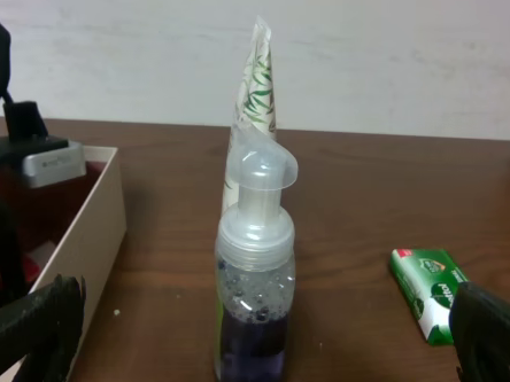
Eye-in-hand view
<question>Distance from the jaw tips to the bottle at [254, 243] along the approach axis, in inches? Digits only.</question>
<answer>3.2</answer>
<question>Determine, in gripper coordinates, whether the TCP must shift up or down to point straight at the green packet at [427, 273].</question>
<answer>down</answer>
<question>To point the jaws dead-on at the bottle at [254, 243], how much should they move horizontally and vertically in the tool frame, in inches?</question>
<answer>left 0.2, down 1.4</answer>
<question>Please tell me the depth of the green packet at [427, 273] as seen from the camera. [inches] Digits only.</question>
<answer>12.5</answer>
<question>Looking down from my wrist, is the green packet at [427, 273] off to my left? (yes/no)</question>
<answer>No.</answer>
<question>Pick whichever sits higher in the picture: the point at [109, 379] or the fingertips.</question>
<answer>The fingertips.</answer>
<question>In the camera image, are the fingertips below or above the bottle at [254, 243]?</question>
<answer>Below.</answer>
